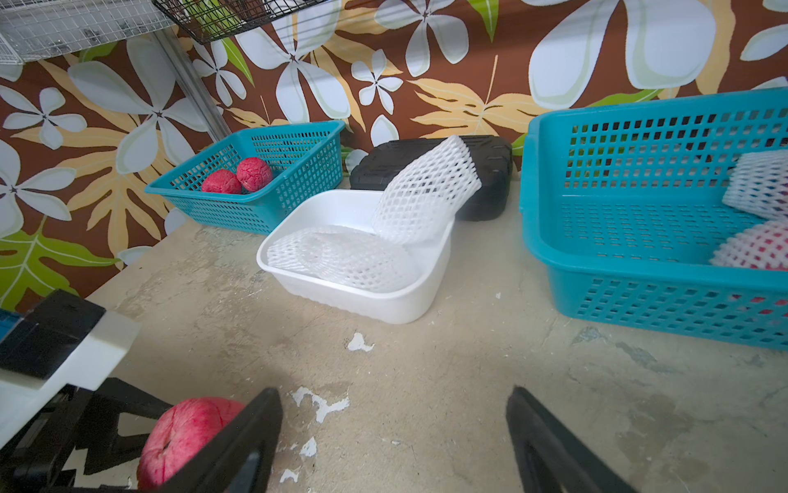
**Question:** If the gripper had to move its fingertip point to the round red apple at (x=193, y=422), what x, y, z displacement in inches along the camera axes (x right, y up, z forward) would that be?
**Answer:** [-5.5, -2.5, 3.8]

